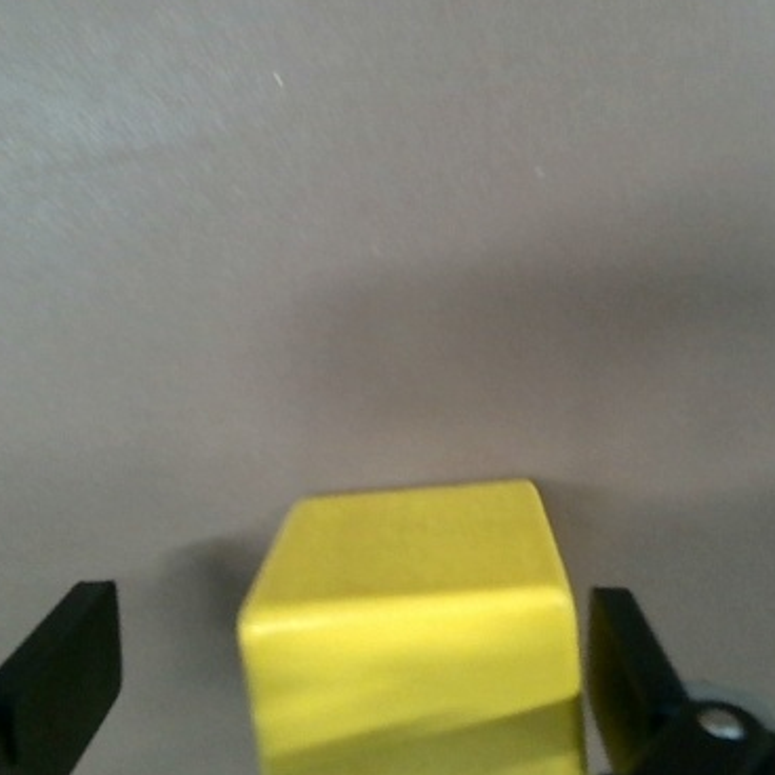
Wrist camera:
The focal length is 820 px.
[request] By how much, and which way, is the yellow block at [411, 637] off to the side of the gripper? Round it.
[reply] Roughly 1 cm to the right for the yellow block at [411, 637].
